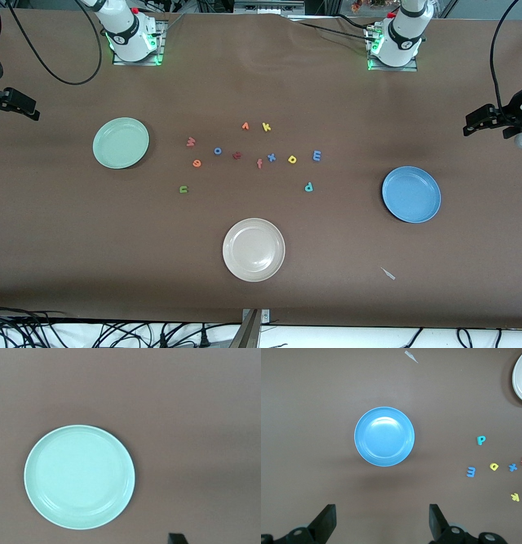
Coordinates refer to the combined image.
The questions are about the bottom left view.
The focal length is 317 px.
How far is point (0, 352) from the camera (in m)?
0.549
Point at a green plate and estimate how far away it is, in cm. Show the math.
Location: (78, 477)
Endpoints: (24, 477), (135, 477)
Span in the image = 135 - 24 = 111 px
Actual span ~ 19.9 cm
Distance = focal length * actual span / span in the image = 317 * 19.9 / 111 = 56.8 cm
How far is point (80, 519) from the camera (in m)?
0.592
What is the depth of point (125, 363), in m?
0.548
